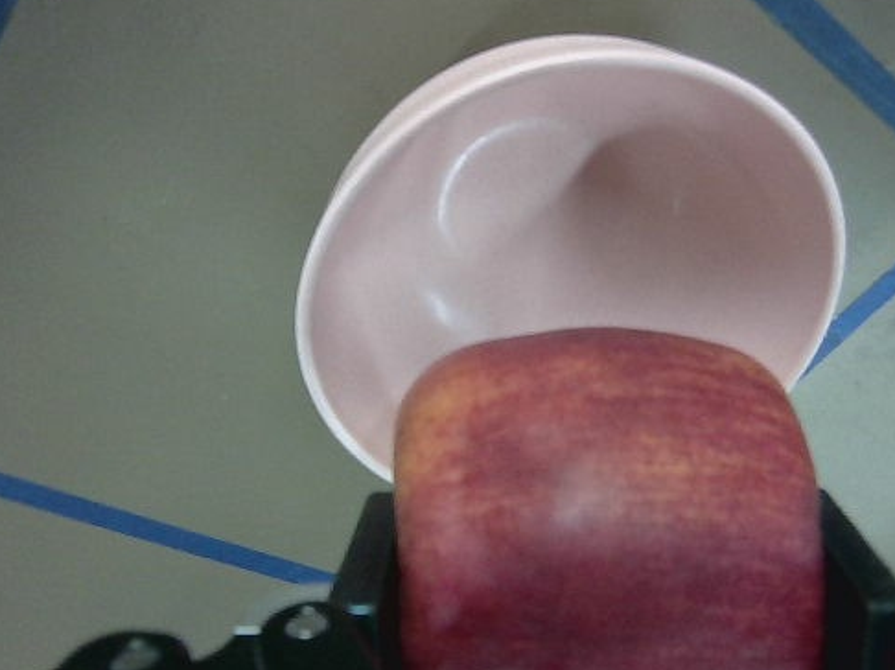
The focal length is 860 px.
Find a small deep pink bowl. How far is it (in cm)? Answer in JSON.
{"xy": [575, 179], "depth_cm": 22.7}
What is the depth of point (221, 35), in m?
0.189
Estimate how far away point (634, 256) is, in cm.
24.4
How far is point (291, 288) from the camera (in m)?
0.231
